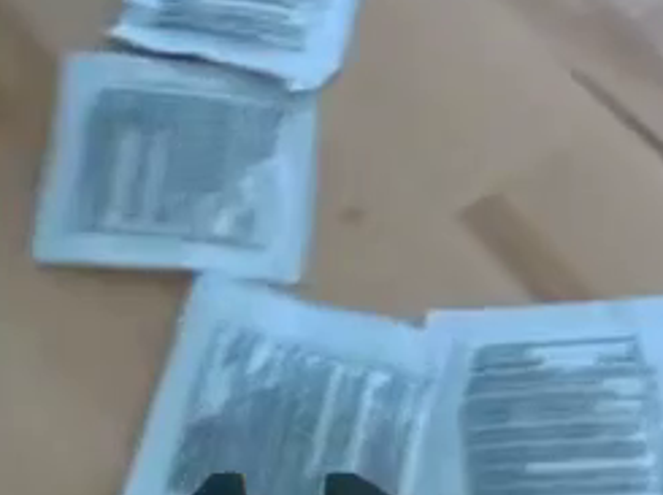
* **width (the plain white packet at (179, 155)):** 5.6 centimetres
